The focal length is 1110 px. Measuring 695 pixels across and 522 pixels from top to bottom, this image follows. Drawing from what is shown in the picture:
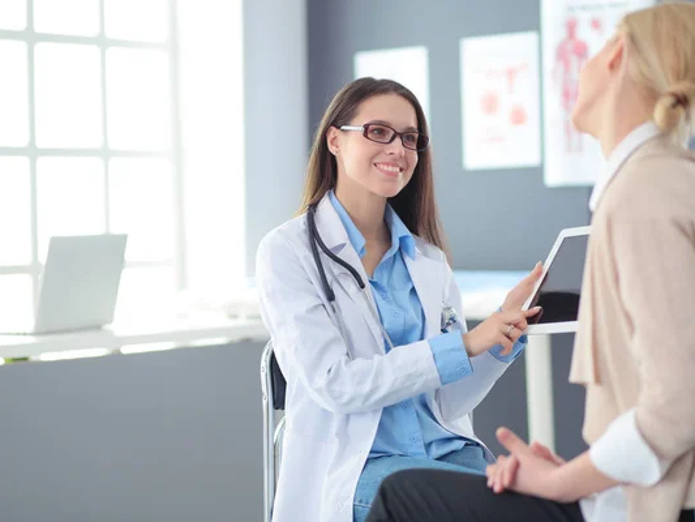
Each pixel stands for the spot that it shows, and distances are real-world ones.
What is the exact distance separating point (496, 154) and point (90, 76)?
74.1 inches

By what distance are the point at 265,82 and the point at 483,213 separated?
1.27 metres

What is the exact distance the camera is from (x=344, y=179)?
2377 mm

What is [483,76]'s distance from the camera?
201 inches

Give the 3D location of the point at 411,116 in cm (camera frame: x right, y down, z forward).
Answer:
(13, -30, 235)

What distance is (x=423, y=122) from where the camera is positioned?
241 centimetres

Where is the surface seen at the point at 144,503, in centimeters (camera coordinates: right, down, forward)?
(-59, 70, 322)

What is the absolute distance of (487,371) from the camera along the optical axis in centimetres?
224

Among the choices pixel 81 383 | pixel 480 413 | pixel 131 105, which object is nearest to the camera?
pixel 81 383

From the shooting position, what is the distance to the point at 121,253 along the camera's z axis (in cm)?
320

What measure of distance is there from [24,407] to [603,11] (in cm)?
302

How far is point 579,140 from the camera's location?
4793mm

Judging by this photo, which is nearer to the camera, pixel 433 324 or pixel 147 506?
pixel 433 324

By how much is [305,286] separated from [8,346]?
1.12 metres

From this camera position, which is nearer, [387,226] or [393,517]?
[393,517]

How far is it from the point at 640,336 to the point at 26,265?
4.00 meters

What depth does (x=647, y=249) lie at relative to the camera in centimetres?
127

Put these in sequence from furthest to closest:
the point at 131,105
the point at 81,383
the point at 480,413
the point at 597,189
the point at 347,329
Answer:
1. the point at 131,105
2. the point at 480,413
3. the point at 81,383
4. the point at 347,329
5. the point at 597,189

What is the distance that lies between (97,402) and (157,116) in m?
2.52

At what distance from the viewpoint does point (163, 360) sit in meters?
3.24

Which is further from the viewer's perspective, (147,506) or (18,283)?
(18,283)

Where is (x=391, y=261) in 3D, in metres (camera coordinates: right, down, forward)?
(0.09, 0.00, 2.34)

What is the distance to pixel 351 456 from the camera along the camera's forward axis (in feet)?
6.75
